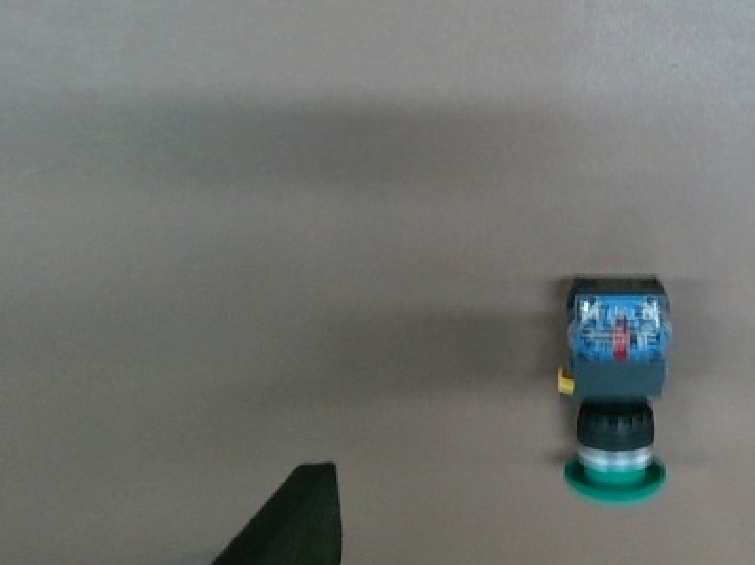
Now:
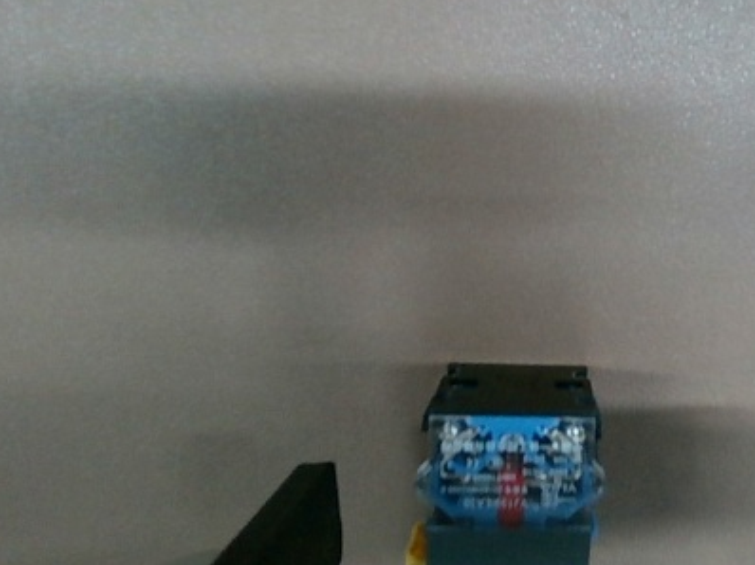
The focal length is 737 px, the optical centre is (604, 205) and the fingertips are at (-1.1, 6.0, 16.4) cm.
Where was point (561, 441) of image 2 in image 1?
[648, 309]
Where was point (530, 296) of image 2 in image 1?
[627, 234]
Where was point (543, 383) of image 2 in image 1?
[634, 283]
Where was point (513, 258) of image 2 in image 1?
[617, 212]
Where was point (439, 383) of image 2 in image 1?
[572, 284]
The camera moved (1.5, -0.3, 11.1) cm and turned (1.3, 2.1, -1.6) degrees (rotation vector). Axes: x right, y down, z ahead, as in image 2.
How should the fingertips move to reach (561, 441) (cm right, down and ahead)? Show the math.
Same point in image 1: (648, 309)
Lens distortion: small
Without the rotation = (648, 309) rotated by (-1.3, -2.1, 1.6) degrees = (618, 327)
Shift in y = 327 - 441 = -114 px
Pixels from centre = 327 - 205 = 122 px
Depth = (focal length · move down - pixels from centre · move ahead) / shift = (737 · (-0.3) - 122 · 11.1) / (-114) = (-221.1 - 1354.2) / (-114) = -1575.3 / (-114) = 13.8 cm
Right of the camera = (x - centre x) · depth / focal length = (561 - 604) · 13.8 / 737 = -0.8 cm
Down from the camera = (y - centre y) · depth / focal length = (441 - 205) · 13.8 / 737 = 4.4 cm
From the fingertips = (right, down, depth) - fingertips = (-0.8, 4.4, 13.8) - (-1.1, 6.0, 16.4) = (0.3, -1.6, -2.6) cm
Between the fingers? no
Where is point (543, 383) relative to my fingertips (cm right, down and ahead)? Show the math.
Same point in image 1: (634, 283)
Lens distortion: small
Without the rotation = (634, 283) rotated by (-1.3, -2.1, 1.6) degrees = (605, 300)
Shift in y = 300 - 383 = -83 px
Pixels from centre = 300 - 205 = 95 px
Depth = (focal length · move down - pixels from centre · move ahead) / shift = (737 · (-0.3) - 95 · 11.1) / (-83) = (-221.1 - 1054.5) / (-83) = -1275.6 / (-83) = 15.4 cm
Right of the camera = (x - centre x) · depth / focal length = (543 - 604) · 15.4 / 737 = -1.3 cm
Down from the camera = (y - centre y) · depth / focal length = (383 - 205) · 15.4 / 737 = 3.7 cm
From the fingertips = (right, down, depth) - fingertips = (-1.3, 3.7, 15.4) - (-1.1, 6.0, 16.4) = (-0.2, -2.3, -1.0) cm
Between the fingers? no
